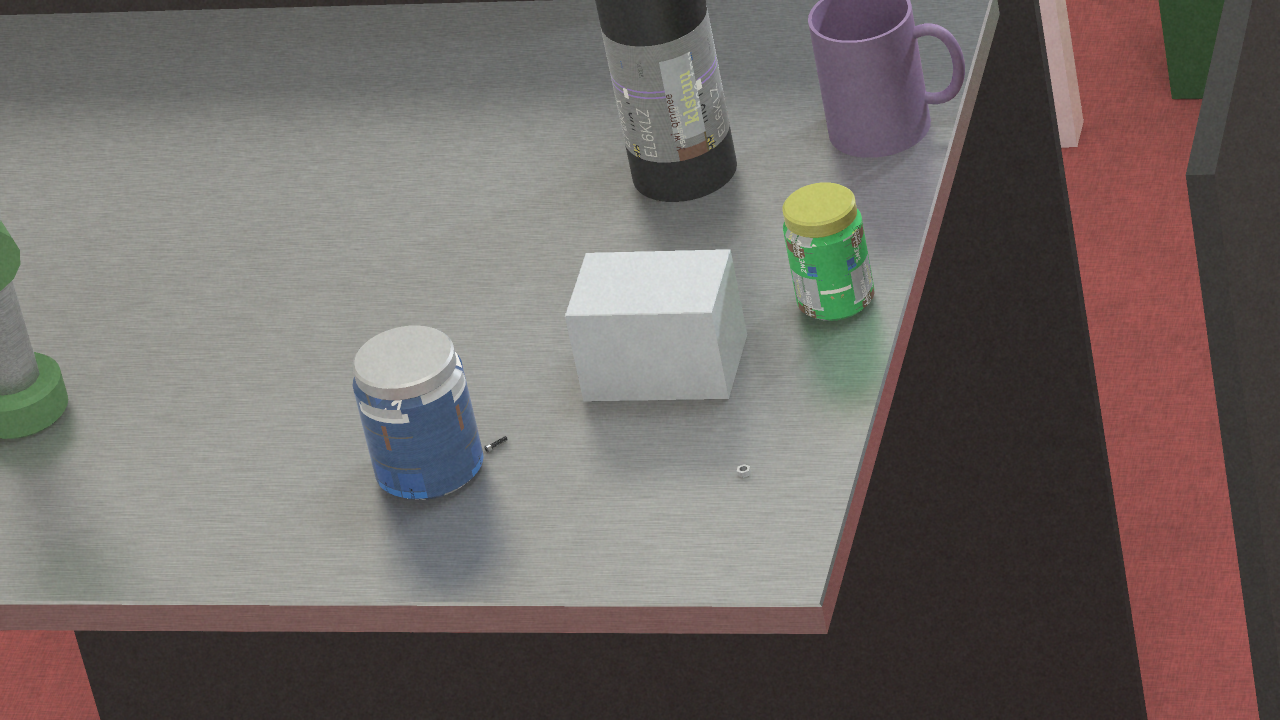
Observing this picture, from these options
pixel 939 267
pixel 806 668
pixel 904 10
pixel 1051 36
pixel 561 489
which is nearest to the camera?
pixel 561 489

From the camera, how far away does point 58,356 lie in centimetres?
451.4

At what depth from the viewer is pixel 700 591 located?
412.5 centimetres

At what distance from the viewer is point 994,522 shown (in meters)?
5.202

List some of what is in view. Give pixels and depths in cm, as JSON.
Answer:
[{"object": "jar", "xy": [416, 413], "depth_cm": 421.8}]

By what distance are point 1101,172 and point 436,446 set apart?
2.011 m

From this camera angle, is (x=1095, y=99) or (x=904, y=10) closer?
(x=904, y=10)

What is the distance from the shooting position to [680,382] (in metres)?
4.310

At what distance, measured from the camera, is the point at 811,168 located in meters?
4.547

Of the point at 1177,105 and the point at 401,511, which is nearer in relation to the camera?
the point at 401,511

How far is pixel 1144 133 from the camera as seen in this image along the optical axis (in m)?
6.163

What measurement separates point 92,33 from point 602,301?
0.802 metres

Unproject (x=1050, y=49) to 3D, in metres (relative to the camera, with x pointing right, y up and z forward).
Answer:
(0.453, 0.343, 6.083)

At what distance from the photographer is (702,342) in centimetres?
428.1

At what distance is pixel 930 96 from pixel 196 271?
0.626 m

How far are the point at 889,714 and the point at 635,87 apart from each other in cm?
109.1

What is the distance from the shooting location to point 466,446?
4260mm

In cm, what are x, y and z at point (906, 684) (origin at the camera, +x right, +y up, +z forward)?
(25.9, -31.5, 535.0)
